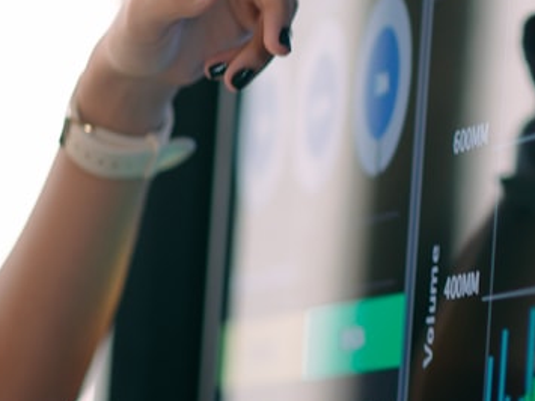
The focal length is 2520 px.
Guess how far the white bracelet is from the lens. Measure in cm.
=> 140 centimeters
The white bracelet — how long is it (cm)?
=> 7 centimeters
